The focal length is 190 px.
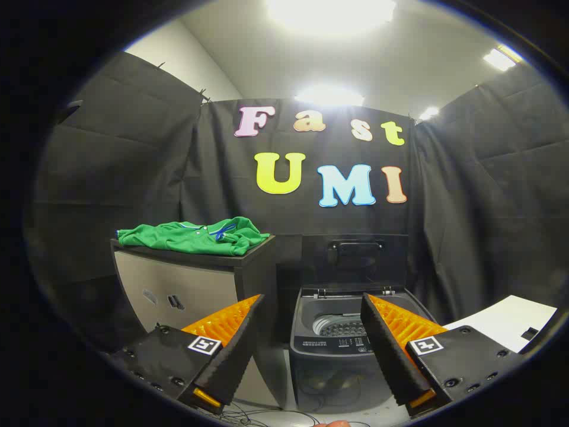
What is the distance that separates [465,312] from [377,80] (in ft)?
10.041

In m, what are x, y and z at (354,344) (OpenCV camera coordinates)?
(0.152, 0.363, 0.343)

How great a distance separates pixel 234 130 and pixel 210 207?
634 millimetres

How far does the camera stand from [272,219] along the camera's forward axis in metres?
1.190

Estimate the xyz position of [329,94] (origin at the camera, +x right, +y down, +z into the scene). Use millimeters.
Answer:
(557, -2036, 2311)

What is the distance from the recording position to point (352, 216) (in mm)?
1170

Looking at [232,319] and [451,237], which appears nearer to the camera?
[232,319]

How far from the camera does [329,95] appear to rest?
232.6cm

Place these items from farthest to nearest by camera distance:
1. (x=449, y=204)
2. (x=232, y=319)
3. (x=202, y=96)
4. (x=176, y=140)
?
1. (x=202, y=96)
2. (x=176, y=140)
3. (x=449, y=204)
4. (x=232, y=319)

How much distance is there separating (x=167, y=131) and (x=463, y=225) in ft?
6.351

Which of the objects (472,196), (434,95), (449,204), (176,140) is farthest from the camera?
(434,95)

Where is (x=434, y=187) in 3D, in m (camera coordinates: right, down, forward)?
(1.005, -0.225, 1.021)

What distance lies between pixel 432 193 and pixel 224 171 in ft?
4.582

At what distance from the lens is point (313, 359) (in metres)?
0.326

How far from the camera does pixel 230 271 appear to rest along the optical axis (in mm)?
319

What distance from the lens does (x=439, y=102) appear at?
5.799ft

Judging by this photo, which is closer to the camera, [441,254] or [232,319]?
[232,319]

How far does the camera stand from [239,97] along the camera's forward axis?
233.6cm

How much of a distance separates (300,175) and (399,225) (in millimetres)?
780

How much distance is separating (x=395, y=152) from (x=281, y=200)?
0.950 meters

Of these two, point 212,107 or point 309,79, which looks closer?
point 212,107

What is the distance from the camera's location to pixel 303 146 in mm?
1274

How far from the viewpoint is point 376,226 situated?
115.3cm
